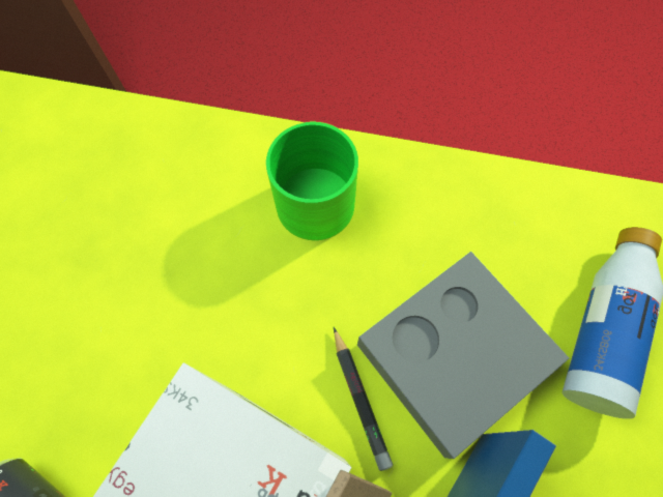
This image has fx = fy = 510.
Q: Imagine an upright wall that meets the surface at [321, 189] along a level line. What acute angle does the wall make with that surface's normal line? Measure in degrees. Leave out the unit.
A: 0
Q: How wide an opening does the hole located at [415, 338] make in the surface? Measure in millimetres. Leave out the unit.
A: 34
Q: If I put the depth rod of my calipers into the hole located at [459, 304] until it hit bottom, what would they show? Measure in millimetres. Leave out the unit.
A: 5
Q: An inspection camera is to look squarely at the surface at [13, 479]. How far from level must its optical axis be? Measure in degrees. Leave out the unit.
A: 36
